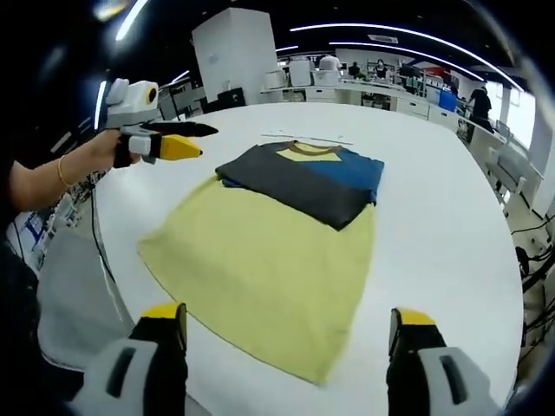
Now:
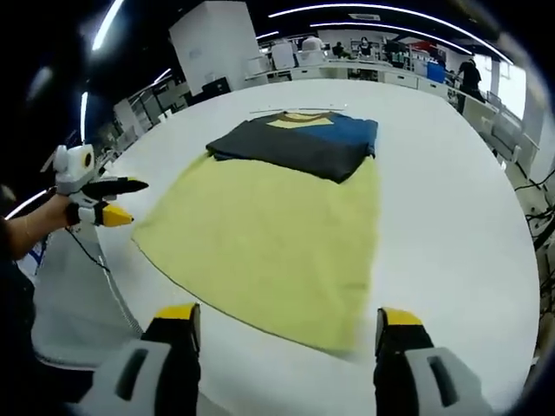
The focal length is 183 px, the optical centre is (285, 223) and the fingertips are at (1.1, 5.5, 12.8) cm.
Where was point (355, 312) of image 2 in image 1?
[336, 351]
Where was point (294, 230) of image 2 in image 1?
[290, 272]
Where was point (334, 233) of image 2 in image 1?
[326, 280]
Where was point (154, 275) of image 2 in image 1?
[158, 291]
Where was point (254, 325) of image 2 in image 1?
[245, 350]
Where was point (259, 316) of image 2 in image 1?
[250, 343]
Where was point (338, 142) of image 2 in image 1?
[343, 184]
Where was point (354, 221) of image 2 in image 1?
[347, 271]
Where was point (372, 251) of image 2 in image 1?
[360, 299]
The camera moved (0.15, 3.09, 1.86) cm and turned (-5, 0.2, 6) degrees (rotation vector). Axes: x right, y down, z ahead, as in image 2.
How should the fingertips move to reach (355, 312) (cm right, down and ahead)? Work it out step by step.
In image 1: (336, 351)
Lens distortion: too large to triangulate
Depth ~ 12.6 cm
Right of the camera ~ 5.5 cm
Down from the camera ~ 7.0 cm
Offset = (right, down, depth) - fingertips = (5.5, 7.0, 12.6) - (1.1, 5.5, 12.8) = (4.4, 1.5, -0.2) cm
If I closed now, would that point be between the fingertips? maybe
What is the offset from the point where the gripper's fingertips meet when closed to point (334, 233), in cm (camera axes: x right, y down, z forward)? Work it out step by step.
In image 1: (326, 280)
Lens distortion: too large to triangulate
Depth ~ 17.5 cm
Right of the camera = (x - centre x) * depth / focal length = (334 - 285) * 17.5 / 183 = 4.7 cm
Down from the camera = (y - centre y) * depth / focal length = (233 - 223) * 17.5 / 183 = 1.0 cm
Offset = (right, down, depth) - fingertips = (4.7, 1.0, 17.5) - (1.1, 5.5, 12.8) = (3.6, -4.5, 4.7) cm
If I closed now, would that point be between the fingertips? no
